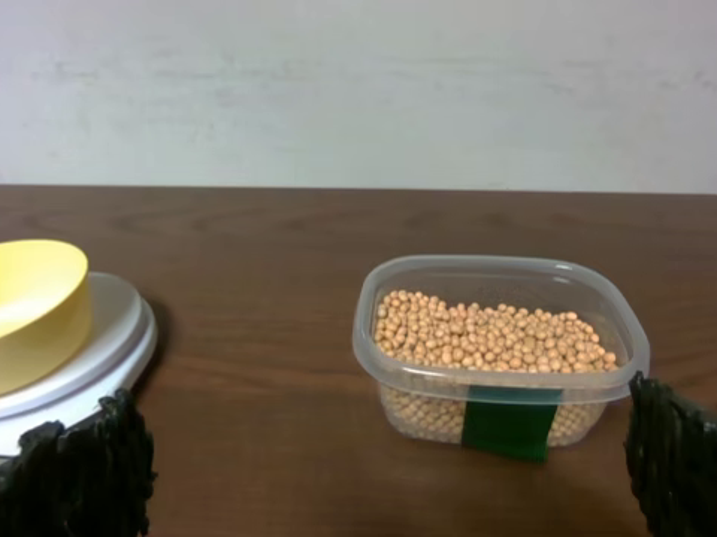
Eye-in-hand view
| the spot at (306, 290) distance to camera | 0.433 m |
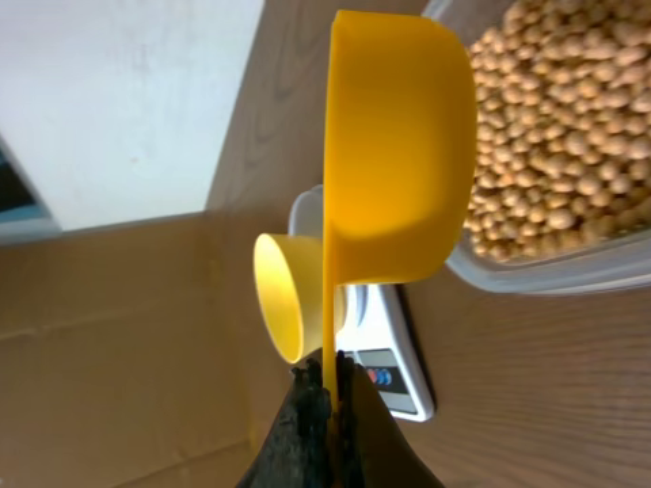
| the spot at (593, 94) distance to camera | 0.145 m |
